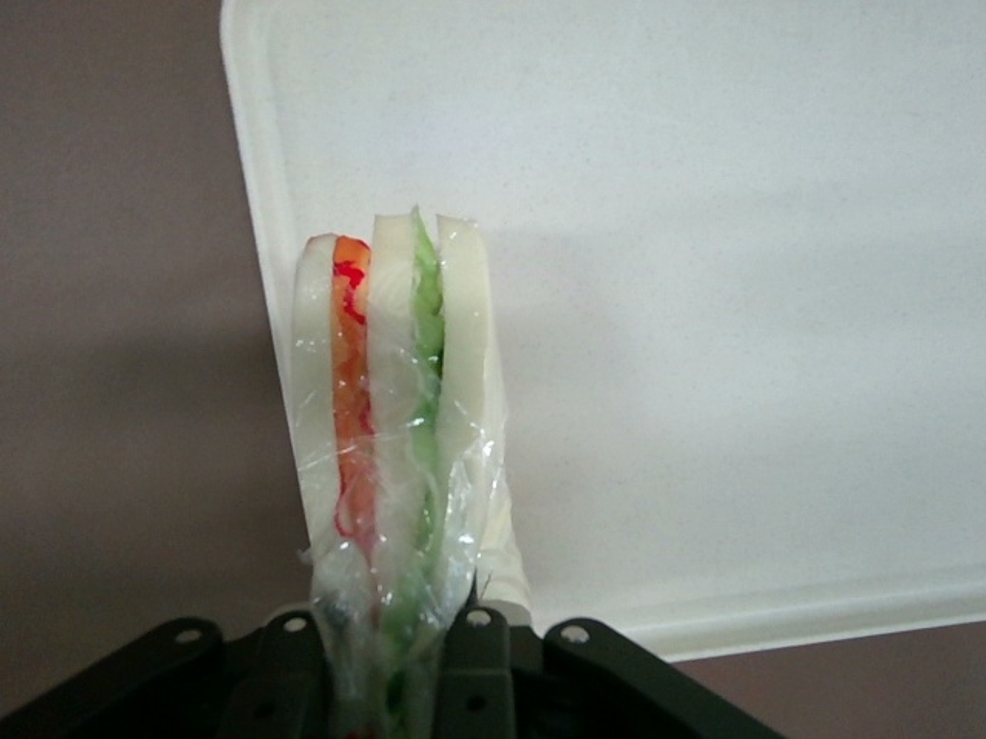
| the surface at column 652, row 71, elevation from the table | 0.00 m |
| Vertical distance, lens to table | 0.21 m |
